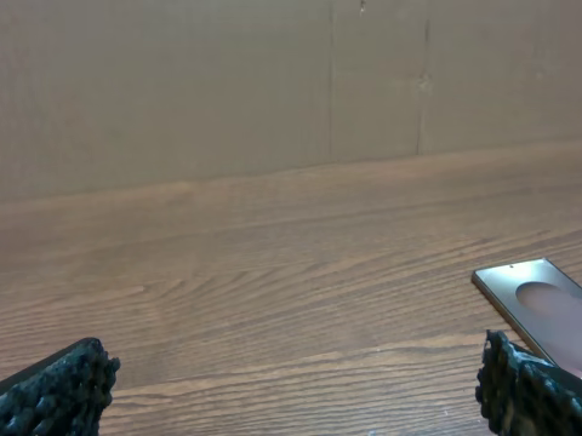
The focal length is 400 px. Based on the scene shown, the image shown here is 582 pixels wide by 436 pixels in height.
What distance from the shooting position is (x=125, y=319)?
14.07 inches

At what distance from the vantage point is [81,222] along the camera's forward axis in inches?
20.56

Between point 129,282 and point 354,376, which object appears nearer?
point 354,376

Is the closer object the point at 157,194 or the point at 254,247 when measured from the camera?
the point at 254,247

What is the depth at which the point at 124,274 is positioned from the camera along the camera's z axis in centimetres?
41.7

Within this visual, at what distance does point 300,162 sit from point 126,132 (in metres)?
0.26

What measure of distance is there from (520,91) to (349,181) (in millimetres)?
326

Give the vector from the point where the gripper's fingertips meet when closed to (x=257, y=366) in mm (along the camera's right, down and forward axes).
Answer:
(-26, 80, 206)

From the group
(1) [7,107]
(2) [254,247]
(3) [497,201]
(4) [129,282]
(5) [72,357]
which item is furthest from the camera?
(1) [7,107]

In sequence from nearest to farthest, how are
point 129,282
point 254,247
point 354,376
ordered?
point 354,376 < point 129,282 < point 254,247

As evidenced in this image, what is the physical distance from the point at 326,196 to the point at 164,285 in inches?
9.70

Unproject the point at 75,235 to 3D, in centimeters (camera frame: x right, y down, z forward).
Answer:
(-26.8, 2.2, 49.5)

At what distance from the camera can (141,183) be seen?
23.97 inches

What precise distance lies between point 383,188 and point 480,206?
5.03 inches

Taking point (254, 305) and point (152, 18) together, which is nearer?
point (254, 305)

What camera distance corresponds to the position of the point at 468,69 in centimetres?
59.8

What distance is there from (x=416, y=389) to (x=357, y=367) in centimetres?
4.4

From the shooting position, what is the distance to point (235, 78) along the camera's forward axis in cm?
55.9

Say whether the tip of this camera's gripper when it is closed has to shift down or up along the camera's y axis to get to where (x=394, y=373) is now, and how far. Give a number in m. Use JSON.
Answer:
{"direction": "down", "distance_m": 0.081}

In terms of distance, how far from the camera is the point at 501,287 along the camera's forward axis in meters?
0.35

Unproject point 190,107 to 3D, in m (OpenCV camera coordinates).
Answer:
(-0.143, -0.159, 0.569)

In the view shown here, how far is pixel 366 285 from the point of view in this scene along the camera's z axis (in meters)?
0.37

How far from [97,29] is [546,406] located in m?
0.60

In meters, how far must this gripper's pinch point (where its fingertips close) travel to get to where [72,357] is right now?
0.05

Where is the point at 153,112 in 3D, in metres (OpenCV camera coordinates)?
(-0.196, -0.151, 0.564)

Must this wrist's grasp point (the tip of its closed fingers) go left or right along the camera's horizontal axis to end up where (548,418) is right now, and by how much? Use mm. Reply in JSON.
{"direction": "right", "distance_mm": 46}

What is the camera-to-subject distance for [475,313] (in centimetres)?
33.3
